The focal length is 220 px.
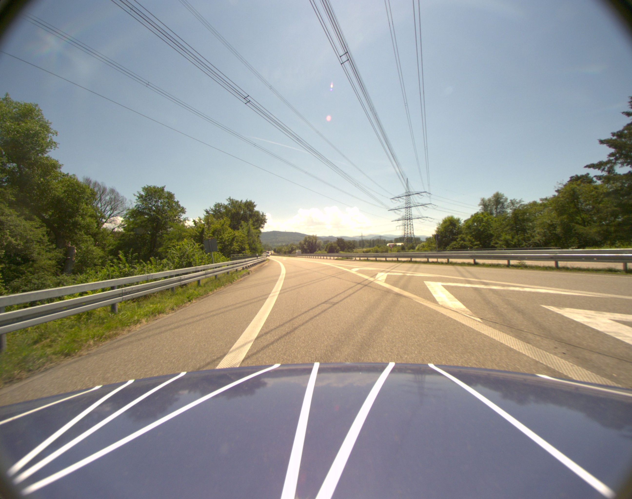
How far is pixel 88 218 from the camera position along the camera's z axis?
111 ft

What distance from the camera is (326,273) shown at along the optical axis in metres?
15.1

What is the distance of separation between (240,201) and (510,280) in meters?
58.7

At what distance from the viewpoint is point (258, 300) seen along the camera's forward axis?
25.5 ft

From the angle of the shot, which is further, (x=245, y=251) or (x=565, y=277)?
(x=245, y=251)

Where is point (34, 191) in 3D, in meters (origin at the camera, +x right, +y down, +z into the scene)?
(-37.92, -8.12, 29.74)

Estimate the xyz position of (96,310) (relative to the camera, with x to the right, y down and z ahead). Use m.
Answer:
(-4.70, 1.24, 4.73)

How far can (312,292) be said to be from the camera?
8.74m

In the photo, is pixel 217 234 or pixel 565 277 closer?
pixel 565 277

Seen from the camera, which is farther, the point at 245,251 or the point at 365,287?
the point at 245,251

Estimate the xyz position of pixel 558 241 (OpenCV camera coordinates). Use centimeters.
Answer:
(3895, -166, 3576)

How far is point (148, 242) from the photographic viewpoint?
4343 cm

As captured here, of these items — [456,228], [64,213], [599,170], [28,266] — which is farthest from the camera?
[456,228]

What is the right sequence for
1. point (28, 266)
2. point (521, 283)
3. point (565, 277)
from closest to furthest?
point (521, 283) < point (565, 277) < point (28, 266)

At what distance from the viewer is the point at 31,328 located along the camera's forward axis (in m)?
3.66

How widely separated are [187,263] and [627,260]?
2056 cm

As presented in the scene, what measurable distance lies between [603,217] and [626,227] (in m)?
2.06

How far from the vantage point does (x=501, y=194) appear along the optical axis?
6077 cm

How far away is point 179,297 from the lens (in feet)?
26.1

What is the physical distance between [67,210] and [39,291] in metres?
14.5

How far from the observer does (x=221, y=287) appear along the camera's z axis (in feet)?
34.2

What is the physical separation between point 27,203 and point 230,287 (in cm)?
4158

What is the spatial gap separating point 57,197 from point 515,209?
2946 inches
